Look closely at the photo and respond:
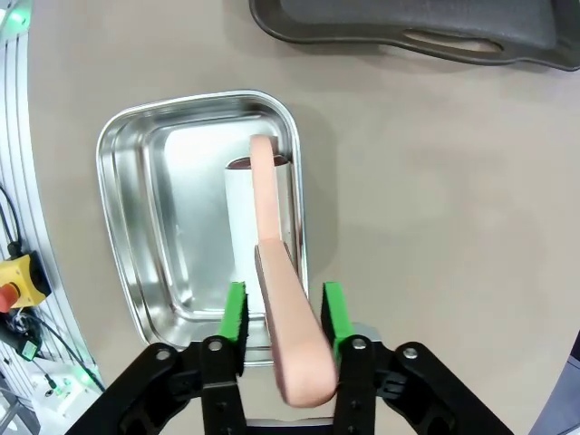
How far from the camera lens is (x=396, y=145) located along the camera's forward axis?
0.230m

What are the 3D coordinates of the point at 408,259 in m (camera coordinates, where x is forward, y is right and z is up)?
(0.257, 0.096, -0.029)

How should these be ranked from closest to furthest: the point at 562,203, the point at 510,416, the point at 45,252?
the point at 562,203 → the point at 510,416 → the point at 45,252

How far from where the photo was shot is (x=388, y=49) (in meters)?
0.209

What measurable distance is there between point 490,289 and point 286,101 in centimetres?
24.4

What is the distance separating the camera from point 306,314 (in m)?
0.115

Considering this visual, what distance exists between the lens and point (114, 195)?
198 millimetres

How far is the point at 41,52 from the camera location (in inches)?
8.13

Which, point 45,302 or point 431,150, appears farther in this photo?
point 45,302

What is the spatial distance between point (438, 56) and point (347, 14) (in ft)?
0.232

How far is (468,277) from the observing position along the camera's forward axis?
0.261 m

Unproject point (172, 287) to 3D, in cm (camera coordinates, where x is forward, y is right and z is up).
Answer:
(26.5, -10.1, -5.5)

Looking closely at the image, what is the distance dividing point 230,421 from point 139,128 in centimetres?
20.0

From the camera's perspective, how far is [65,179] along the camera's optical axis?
0.794 feet

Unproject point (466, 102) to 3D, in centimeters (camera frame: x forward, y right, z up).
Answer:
(21.8, 13.5, 9.3)

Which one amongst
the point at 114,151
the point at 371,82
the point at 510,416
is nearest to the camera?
the point at 114,151

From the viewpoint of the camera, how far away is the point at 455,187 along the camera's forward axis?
0.780 feet

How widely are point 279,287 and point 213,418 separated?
0.066 metres

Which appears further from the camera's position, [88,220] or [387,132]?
[88,220]

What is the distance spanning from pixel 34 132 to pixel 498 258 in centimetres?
43.9

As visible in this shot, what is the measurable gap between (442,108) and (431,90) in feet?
0.053

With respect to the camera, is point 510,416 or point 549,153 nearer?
point 549,153

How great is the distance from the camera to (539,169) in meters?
0.230
